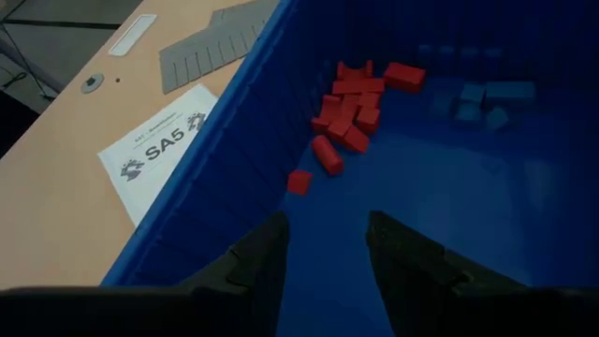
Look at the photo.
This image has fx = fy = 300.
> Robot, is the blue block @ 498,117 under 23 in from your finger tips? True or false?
true
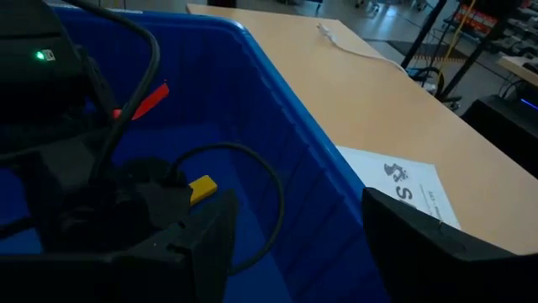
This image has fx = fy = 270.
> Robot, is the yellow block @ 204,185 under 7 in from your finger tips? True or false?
false
